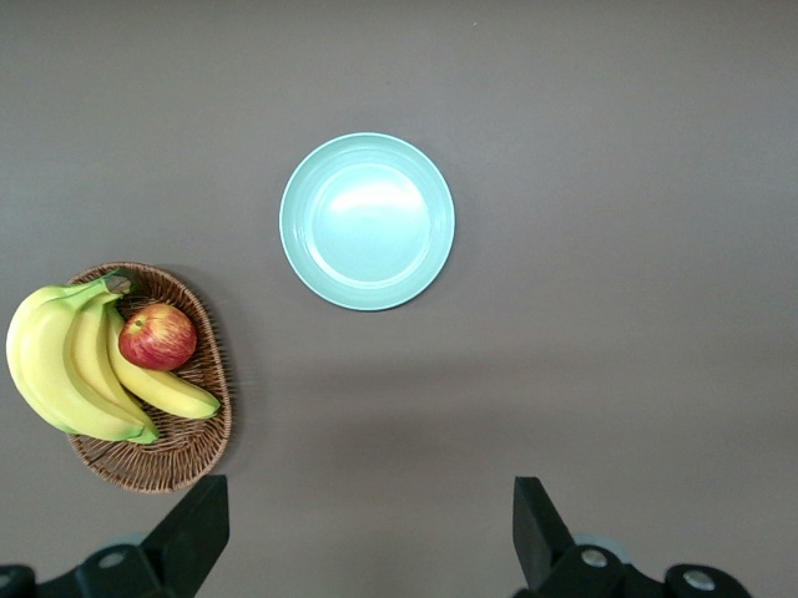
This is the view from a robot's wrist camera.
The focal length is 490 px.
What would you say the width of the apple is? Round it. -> 0.08 metres
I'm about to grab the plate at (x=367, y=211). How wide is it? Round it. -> 0.20 metres
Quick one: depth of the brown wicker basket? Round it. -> 0.59 metres
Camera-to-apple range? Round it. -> 0.51 metres
